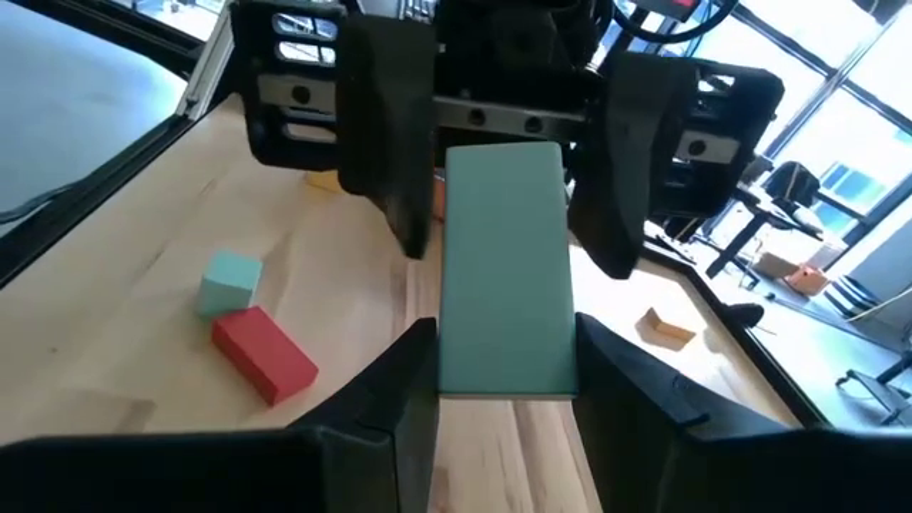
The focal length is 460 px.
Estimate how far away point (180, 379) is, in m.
0.25
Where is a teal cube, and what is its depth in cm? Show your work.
Position in the image: (230, 282)
Edges: (219, 315), (238, 256)
Size in the image = √((238 − 219)² + (315 − 256)²) = 62 px
True size ≈ 3.9 cm
Depth = focal length × true size / size in the image = 460 × 3.9 / 62 = 28.9 cm
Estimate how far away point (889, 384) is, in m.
3.24
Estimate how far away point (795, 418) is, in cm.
54.9
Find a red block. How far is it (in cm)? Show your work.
Position in the image: (264, 354)
Edges: (227, 315), (298, 391)
Size in the image = √((298 − 227)² + (391 − 315)²) = 104 px
True size ≈ 6.3 cm
Depth = focal length × true size / size in the image = 460 × 6.3 / 104 = 27.9 cm
